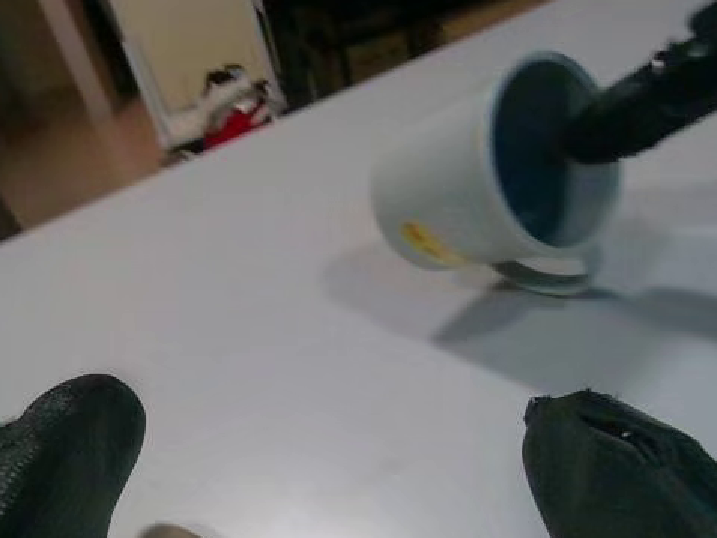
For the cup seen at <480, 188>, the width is 98 millimetres.
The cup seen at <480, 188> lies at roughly 234 millimetres from the camera.
